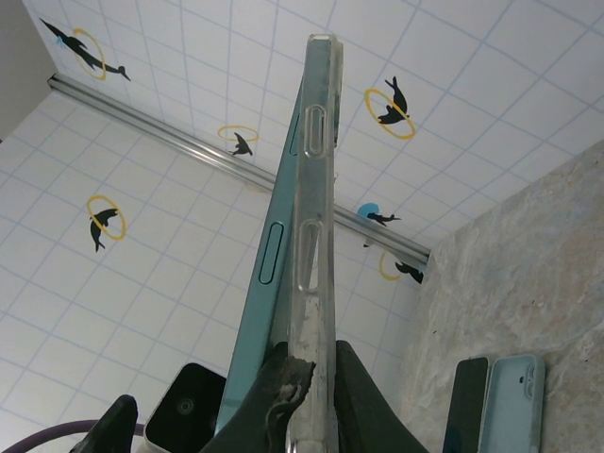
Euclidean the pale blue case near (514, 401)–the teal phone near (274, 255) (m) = 0.40
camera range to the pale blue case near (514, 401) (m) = 0.38
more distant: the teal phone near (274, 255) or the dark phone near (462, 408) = dark phone
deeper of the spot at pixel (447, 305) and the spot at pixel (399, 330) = spot at pixel (399, 330)
